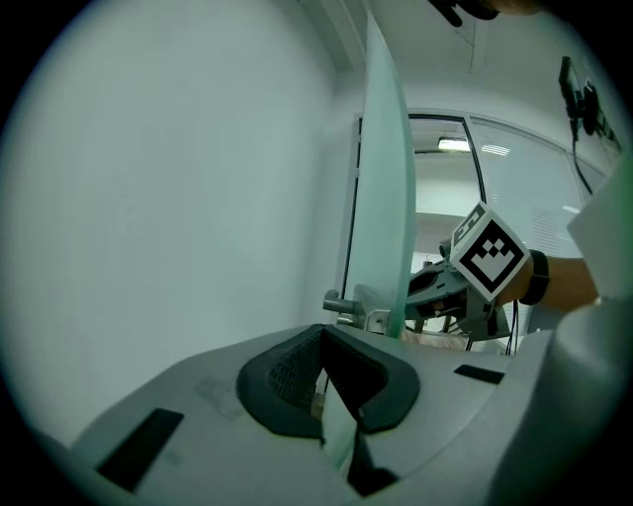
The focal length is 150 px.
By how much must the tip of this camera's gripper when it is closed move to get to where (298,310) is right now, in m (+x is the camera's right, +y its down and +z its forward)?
(-0.152, 0.361, 0.896)

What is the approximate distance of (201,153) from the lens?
1.220 ft

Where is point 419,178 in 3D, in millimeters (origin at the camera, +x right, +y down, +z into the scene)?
(1841, -1344, 2261)

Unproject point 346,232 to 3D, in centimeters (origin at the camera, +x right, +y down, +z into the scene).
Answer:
(18.6, -12.8, 97.9)

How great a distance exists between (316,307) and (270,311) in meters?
0.361

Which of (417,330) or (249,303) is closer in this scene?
(249,303)

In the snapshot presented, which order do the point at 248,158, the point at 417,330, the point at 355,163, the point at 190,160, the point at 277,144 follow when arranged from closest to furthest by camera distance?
the point at 190,160 → the point at 248,158 → the point at 277,144 → the point at 355,163 → the point at 417,330

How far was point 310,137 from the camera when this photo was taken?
889 millimetres

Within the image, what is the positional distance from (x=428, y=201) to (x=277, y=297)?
277.7 centimetres

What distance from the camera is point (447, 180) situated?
1.996 m

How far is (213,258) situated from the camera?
18.73 inches

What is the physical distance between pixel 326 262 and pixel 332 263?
43mm

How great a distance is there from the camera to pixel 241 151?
0.506 metres

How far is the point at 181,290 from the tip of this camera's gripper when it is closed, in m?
0.534

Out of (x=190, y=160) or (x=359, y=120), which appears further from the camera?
(x=359, y=120)

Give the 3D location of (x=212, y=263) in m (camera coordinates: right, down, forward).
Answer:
(-0.385, 0.041, 0.474)

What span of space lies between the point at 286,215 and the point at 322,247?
0.358 metres

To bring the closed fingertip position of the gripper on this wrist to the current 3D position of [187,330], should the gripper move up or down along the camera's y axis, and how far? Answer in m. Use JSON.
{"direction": "down", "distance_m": 0.224}

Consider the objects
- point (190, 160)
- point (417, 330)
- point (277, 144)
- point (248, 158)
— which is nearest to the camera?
point (190, 160)

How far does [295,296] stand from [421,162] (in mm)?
3164

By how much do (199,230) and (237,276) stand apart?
0.787ft

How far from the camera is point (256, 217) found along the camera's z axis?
0.633m

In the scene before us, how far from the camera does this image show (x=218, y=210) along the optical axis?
473mm

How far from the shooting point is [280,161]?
2.306ft

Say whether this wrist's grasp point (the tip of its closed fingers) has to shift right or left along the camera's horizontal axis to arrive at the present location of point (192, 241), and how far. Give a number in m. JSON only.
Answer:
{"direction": "left", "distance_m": 0.422}

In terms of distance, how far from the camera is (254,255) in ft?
2.116
